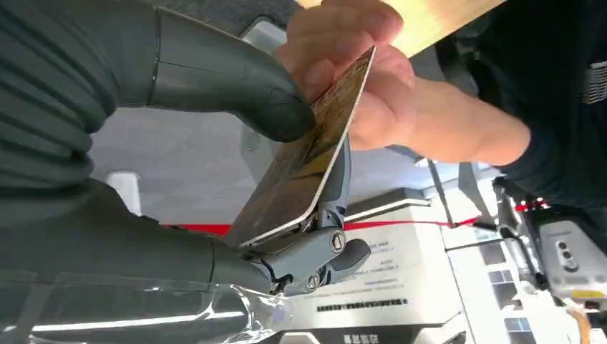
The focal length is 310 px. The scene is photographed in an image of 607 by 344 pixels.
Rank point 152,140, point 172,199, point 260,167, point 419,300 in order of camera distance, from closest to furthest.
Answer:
point 260,167 < point 152,140 < point 172,199 < point 419,300

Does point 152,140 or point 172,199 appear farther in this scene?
point 172,199

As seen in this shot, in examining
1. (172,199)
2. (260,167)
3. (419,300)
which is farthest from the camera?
(419,300)

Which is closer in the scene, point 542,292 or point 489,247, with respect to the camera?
point 542,292

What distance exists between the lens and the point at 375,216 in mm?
5481

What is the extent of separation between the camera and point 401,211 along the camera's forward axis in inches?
206.27

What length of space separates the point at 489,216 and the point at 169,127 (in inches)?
114.54

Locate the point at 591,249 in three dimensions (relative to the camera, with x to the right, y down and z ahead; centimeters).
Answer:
(124.5, 32.4, 132.9)

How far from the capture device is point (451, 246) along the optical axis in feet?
17.512

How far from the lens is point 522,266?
5.385 feet

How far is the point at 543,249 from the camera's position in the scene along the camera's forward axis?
4.770 feet

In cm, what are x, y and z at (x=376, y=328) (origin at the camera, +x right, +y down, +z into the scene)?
(120.0, 256.9, 512.5)

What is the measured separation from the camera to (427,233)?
510.7 cm

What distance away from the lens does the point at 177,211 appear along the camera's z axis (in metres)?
3.763

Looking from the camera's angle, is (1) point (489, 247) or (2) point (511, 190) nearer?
(2) point (511, 190)

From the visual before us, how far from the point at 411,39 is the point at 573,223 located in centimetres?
143.2

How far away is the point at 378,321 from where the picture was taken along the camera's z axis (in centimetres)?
511.7

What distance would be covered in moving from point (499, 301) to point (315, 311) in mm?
3107

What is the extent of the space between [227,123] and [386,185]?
331.6 centimetres

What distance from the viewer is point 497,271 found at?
480.1 cm

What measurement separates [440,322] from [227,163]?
3.923 meters

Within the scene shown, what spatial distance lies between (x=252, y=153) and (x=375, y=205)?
4.448m

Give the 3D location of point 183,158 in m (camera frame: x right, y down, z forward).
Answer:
(-0.984, -0.126, 2.527)
